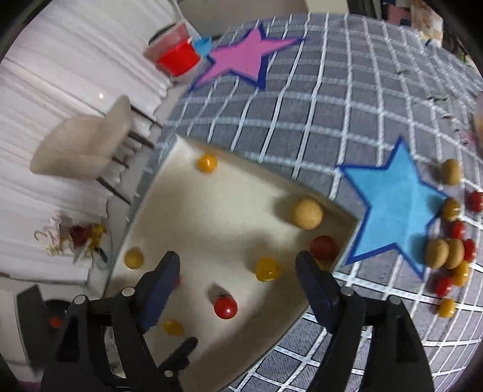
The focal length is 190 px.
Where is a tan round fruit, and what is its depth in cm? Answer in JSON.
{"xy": [308, 213], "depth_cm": 13.2}
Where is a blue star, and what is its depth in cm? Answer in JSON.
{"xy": [392, 202], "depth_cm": 12.0}
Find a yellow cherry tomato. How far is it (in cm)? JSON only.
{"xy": [266, 269], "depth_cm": 14.0}
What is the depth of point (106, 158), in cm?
73.9
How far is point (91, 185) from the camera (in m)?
1.14
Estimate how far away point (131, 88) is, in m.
1.06
